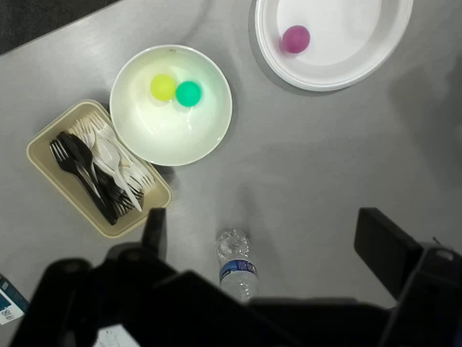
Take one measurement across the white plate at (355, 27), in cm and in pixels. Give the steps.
Actual size ≈ 20.4 cm
Edge pixels: (259, 45), (396, 45)
Size in the image = 396 − 259 = 137 px
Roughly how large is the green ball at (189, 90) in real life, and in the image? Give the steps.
Actual size ≈ 3.7 cm
Edge pixels: (182, 105), (194, 82)
Size in the image = √((194 − 182)² + (105 − 82)²) = 26 px
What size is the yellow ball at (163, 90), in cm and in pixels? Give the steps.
Actual size ≈ 3.9 cm
Edge pixels: (163, 74), (163, 100)
Size in the image = 100 − 74 = 26 px
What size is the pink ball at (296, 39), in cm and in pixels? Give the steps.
Actual size ≈ 3.9 cm
Edge pixels: (282, 39), (309, 39)
Size in the image = 309 − 282 = 27 px
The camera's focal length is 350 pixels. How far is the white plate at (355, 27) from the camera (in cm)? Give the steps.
Distance from the camera = focal length × actual size / size in the image = 350 × 20.4 / 137 = 52.1 cm
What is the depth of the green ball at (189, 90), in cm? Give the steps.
Distance from the camera = focal length × actual size / size in the image = 350 × 3.7 / 26 = 49.8 cm
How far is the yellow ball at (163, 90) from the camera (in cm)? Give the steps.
Distance from the camera = focal length × actual size / size in the image = 350 × 3.9 / 26 = 52.5 cm
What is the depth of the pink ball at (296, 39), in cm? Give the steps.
Distance from the camera = focal length × actual size / size in the image = 350 × 3.9 / 27 = 50.6 cm
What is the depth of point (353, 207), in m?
0.67
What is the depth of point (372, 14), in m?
0.53
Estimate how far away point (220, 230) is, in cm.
68.3
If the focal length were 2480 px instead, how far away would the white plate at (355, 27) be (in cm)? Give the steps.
Distance from the camera = focal length × actual size / size in the image = 2480 × 20.4 / 137 = 369.3 cm
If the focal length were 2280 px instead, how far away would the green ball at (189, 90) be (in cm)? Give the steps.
Distance from the camera = focal length × actual size / size in the image = 2280 × 3.7 / 26 = 324.5 cm
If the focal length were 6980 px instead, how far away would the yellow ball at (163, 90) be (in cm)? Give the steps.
Distance from the camera = focal length × actual size / size in the image = 6980 × 3.9 / 26 = 1047.0 cm
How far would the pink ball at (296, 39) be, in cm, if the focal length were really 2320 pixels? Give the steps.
Distance from the camera = focal length × actual size / size in the image = 2320 × 3.9 / 27 = 335.1 cm
